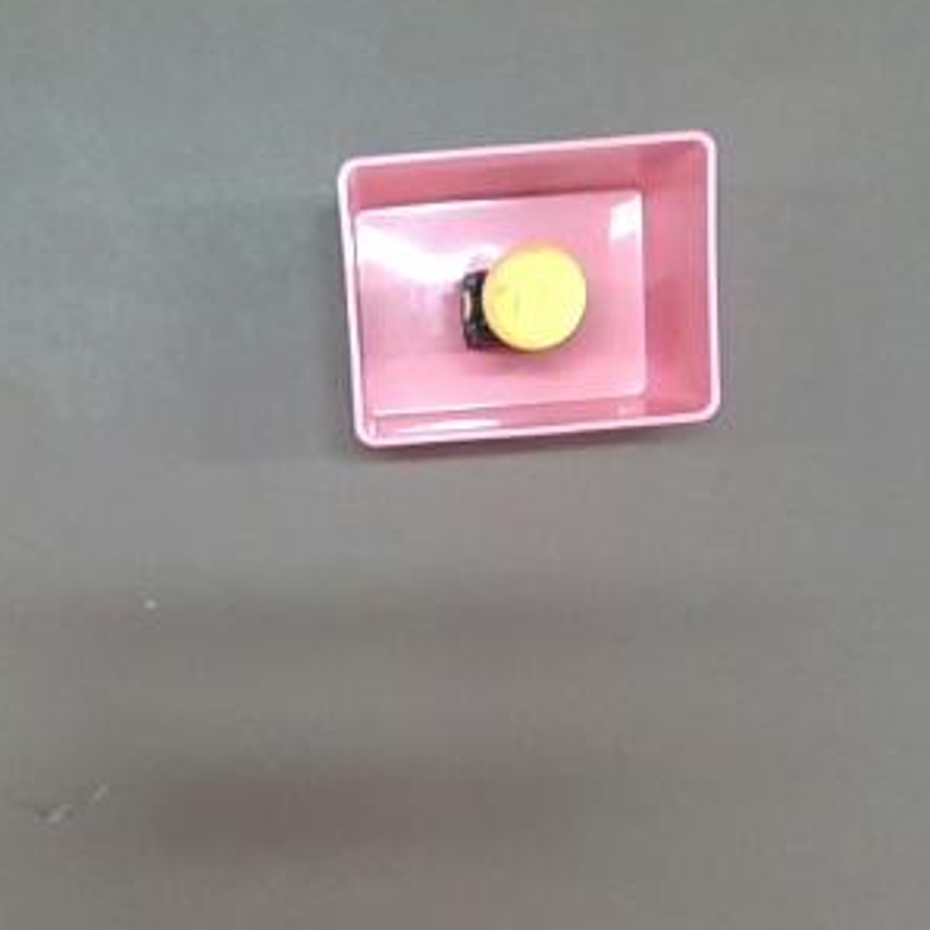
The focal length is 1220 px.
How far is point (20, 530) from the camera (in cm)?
55.5
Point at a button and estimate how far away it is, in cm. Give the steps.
Location: (537, 295)
Opposite edges: (526, 245), (526, 352)
Size in pixels = 352 - 245 = 107 px
Physical size ≈ 3.9 cm
Distance = focal length · physical size / size in pixels = 1220 · 3.9 / 107 = 44.5 cm
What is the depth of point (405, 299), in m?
0.53
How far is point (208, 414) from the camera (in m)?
0.55
